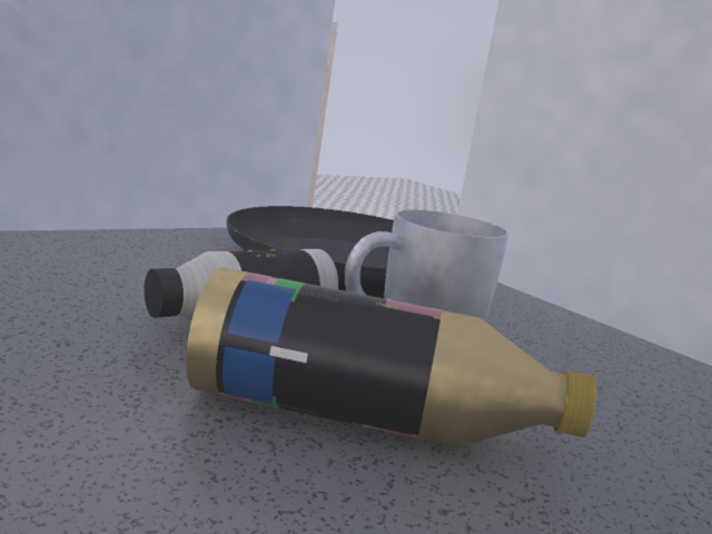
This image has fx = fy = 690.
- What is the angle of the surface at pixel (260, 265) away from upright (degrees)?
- 55 deg
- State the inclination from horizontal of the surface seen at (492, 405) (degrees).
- 87 deg
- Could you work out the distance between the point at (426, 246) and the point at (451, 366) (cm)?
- 15.3 cm
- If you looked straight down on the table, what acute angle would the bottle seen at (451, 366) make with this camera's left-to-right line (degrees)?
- 9 deg
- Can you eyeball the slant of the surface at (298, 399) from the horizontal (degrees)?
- 61 deg
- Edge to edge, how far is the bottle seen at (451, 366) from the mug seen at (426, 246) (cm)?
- 8.2 cm
